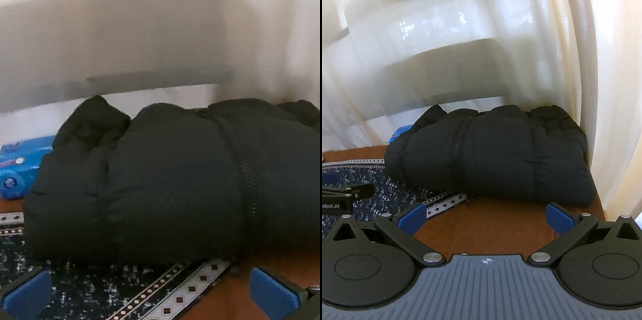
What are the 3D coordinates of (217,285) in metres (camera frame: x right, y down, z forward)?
(0.070, 0.148, 0.349)

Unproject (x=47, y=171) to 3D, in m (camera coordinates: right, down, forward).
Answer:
(-0.130, 0.012, 0.351)

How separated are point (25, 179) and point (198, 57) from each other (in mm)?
335

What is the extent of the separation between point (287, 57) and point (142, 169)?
34.4cm

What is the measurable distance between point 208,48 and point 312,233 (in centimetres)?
31.8

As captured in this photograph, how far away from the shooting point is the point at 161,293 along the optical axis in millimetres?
340

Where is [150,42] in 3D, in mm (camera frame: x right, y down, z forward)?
(-13, -183, 465)

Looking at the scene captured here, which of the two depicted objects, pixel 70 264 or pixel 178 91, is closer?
pixel 70 264

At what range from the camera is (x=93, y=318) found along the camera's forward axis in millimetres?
314

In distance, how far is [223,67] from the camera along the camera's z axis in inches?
19.81

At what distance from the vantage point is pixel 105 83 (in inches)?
19.53

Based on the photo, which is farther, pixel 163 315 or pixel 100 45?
pixel 100 45

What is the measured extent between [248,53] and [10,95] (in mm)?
397

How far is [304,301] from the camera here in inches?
3.46

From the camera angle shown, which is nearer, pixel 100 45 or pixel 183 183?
pixel 183 183

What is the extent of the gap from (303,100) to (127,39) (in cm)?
32.9

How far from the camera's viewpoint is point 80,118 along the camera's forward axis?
0.481 meters

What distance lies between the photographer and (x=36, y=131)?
1.710ft

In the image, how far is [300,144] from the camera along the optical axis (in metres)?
0.356

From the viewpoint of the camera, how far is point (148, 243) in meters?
0.329

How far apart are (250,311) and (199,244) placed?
103 mm
